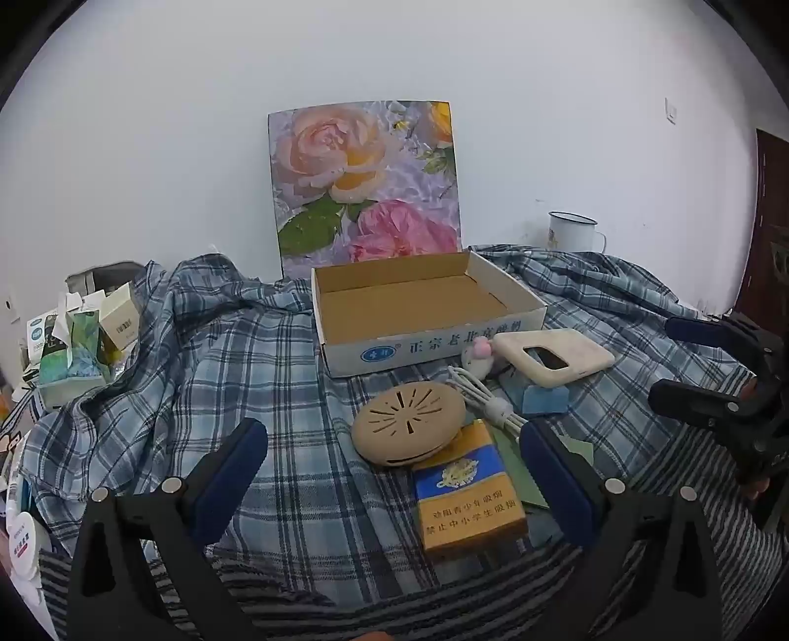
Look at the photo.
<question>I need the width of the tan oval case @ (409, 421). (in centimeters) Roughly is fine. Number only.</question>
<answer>8</answer>
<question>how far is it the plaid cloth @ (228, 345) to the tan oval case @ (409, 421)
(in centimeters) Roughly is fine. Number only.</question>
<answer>22</answer>
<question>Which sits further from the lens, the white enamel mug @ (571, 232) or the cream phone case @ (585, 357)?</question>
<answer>white enamel mug</answer>
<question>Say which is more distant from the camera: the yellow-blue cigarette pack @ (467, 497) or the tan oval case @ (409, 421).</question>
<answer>tan oval case</answer>
